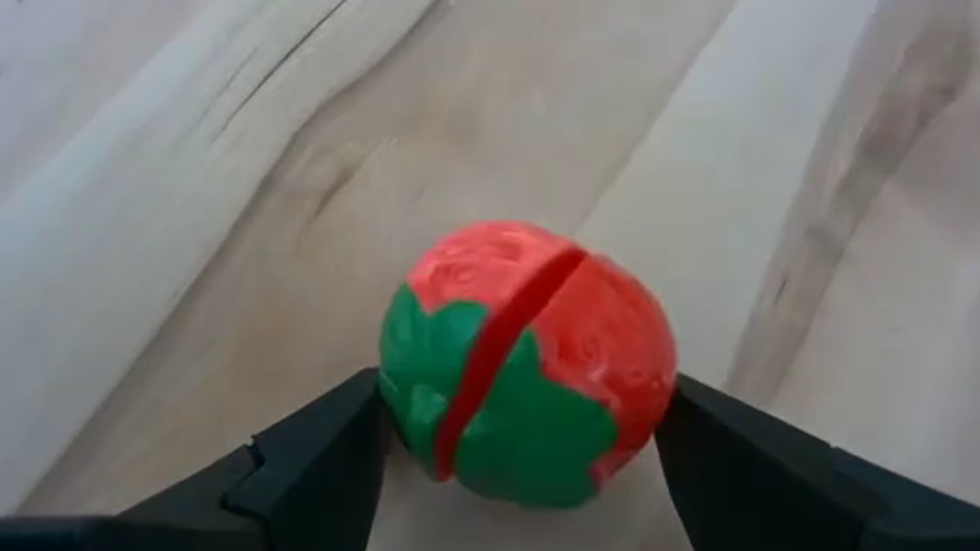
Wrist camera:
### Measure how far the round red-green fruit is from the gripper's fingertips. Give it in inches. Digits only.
1.2

